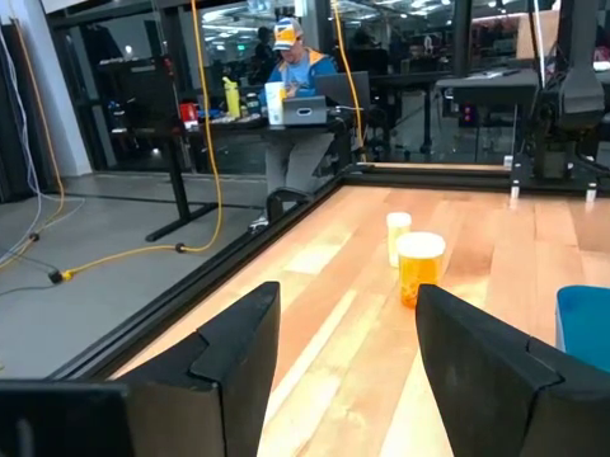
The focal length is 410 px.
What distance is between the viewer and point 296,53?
2.44 meters

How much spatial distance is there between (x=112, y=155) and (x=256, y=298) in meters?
4.96

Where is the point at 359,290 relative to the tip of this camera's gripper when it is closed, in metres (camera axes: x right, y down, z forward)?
(0.046, 0.047, 0.338)

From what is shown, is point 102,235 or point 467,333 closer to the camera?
point 467,333

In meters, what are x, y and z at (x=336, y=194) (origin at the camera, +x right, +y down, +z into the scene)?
(0.058, -0.063, 0.770)

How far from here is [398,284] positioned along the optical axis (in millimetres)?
447

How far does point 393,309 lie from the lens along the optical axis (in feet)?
1.33

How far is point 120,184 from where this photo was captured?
14.695 feet

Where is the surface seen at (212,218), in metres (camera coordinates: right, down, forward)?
(-0.723, -0.074, 3.252)

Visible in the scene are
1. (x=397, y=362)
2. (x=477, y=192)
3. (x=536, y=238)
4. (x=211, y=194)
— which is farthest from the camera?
(x=211, y=194)

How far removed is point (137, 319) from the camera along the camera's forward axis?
1.319 feet

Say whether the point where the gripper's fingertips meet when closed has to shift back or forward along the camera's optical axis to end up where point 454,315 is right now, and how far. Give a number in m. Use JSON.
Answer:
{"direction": "back", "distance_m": 0.026}

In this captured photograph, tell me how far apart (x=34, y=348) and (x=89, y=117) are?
314.4 centimetres

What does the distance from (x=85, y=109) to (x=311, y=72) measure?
2.96 meters

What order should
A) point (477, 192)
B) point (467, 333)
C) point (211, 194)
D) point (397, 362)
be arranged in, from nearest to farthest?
1. point (467, 333)
2. point (397, 362)
3. point (477, 192)
4. point (211, 194)

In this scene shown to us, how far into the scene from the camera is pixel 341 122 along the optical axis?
218.1 centimetres

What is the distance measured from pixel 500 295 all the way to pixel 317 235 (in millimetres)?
268

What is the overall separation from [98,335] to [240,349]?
2.14m

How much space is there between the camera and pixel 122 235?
3.11m

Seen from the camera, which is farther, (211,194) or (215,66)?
(211,194)

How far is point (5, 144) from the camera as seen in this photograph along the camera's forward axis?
388.7 cm

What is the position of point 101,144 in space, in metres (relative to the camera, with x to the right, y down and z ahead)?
(-2.197, -0.909, 4.465)

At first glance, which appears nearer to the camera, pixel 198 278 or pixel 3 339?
pixel 198 278

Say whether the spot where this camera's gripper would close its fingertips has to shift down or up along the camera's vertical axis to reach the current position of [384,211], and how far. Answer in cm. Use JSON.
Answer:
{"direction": "up", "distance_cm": 4.8}

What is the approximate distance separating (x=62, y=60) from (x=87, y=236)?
207.2cm

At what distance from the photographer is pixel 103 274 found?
2.54 metres

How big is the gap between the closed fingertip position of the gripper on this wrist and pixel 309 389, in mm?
233
